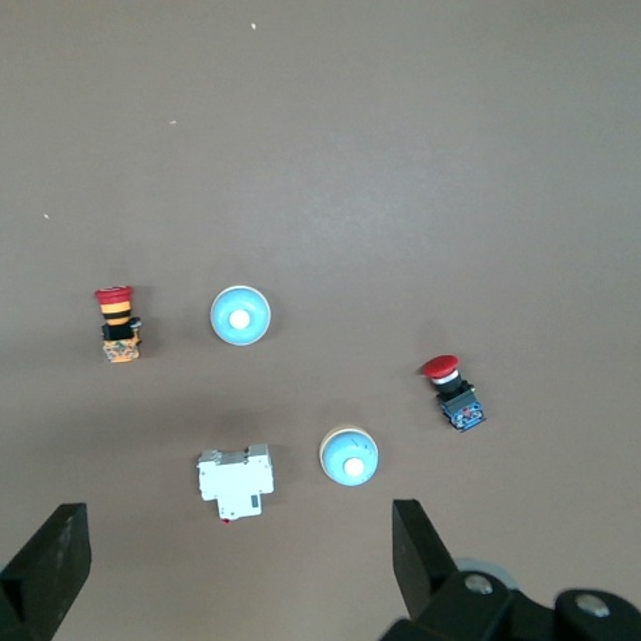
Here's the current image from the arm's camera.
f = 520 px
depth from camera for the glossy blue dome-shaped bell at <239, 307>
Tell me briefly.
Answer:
0.525m from the camera.
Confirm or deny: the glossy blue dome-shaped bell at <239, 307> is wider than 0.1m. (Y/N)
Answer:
N
